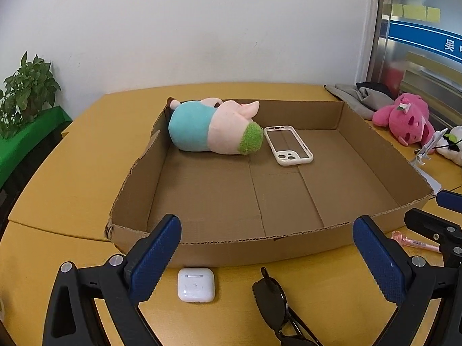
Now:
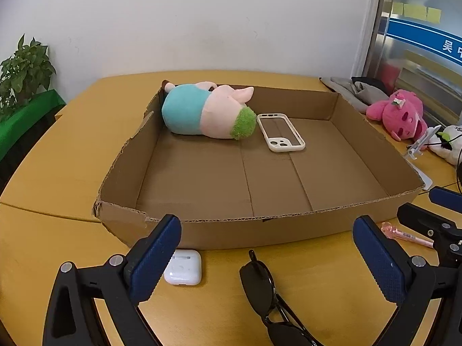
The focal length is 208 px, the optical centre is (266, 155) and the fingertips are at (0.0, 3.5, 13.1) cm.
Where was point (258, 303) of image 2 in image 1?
[271, 318]
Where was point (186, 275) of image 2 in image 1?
[200, 293]
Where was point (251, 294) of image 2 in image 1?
[264, 309]
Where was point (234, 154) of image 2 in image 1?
[242, 169]
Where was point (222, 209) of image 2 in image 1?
[233, 226]
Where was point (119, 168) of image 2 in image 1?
[128, 189]
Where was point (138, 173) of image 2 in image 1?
[148, 193]
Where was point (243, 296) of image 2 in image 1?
[257, 311]
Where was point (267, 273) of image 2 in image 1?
[279, 289]
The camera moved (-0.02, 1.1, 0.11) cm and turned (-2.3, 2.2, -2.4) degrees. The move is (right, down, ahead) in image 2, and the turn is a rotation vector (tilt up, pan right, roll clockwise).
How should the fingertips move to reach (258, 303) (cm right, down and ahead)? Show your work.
In image 1: (271, 318)
Lens distortion: too large to triangulate
Depth by eye ~ 16.3 cm
Right of the camera ~ -0.7 cm
Down from the camera ~ 14.3 cm
Offset = (right, down, depth) - fingertips = (-0.7, 14.3, 16.3) - (0.0, 3.5, 13.1) = (-0.7, 10.8, 3.2) cm
Between the fingers? no
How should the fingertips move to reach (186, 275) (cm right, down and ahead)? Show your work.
In image 1: (200, 293)
Lens distortion: too large to triangulate
Depth by eye ~ 17.9 cm
Right of the camera ~ -8.3 cm
Down from the camera ~ 12.5 cm
Offset = (right, down, depth) - fingertips = (-8.3, 12.5, 17.9) - (0.0, 3.5, 13.1) = (-8.3, 9.0, 4.8) cm
Between the fingers? no
